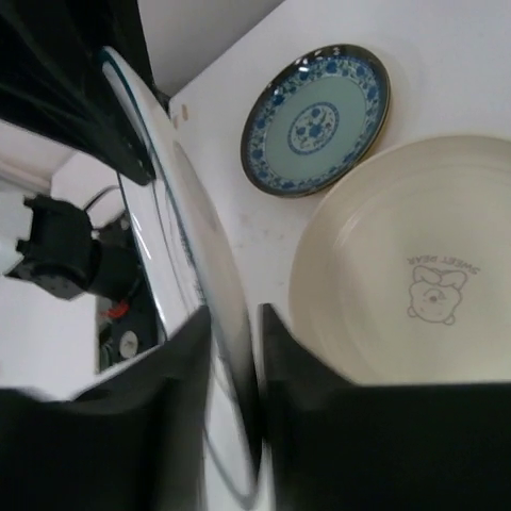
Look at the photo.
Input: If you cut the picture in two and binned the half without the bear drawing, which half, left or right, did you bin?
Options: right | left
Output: left
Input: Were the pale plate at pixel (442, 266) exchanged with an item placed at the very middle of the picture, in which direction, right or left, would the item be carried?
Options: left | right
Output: right
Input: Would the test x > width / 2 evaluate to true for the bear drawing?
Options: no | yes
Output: yes
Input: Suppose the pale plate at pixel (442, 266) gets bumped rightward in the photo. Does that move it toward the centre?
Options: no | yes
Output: no
